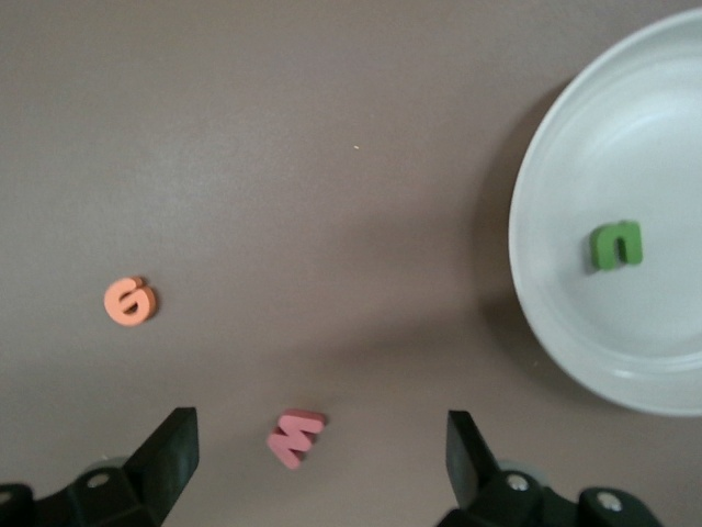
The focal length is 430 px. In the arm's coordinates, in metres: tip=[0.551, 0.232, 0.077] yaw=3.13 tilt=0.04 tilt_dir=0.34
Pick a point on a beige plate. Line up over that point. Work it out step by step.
Beige plate: pixel (647, 342)
Going straight down, the gripper lands at: (338, 349)
Error right in the picture ≈ 0.174 m
Error up in the picture ≈ 0.005 m
Picture right, in the arm's axes = (cos(yaw), sin(yaw)) = (cos(3.13), sin(3.13)) = (-1.000, 0.012)
Picture up, in the arm's axes = (-sin(yaw), cos(yaw)) = (-0.012, -1.000)
Move = error right · picture right + error up · picture up = 0.174 · (-1.000, 0.012) + 0.005 · (-0.012, -1.000) = (-0.174, -0.003) m
Target = tip + move = (0.551, 0.232) + (-0.174, -0.003) = (0.377, 0.229) m
Length of the move = √((-0.174)² + (-0.003)²) = 0.174 m
Lined up to begin with (within 0.02 m)? 0.174 ≥ 0.02, so no
